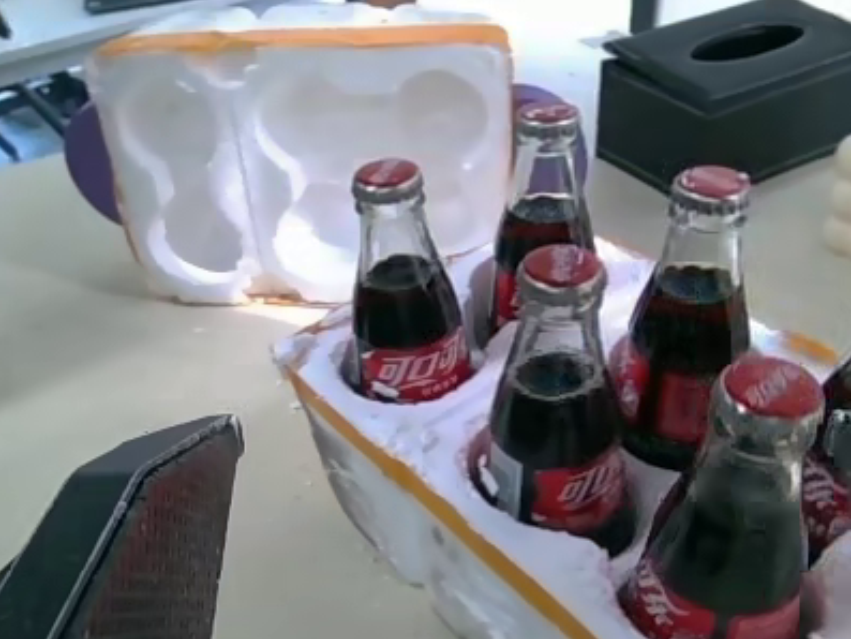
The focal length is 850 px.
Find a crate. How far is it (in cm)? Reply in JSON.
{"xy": [573, 627], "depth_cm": 27.2}
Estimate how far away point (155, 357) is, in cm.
56.8
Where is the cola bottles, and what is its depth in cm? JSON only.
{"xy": [564, 421], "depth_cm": 28.3}
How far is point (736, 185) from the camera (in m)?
0.305
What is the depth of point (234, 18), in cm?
49.2
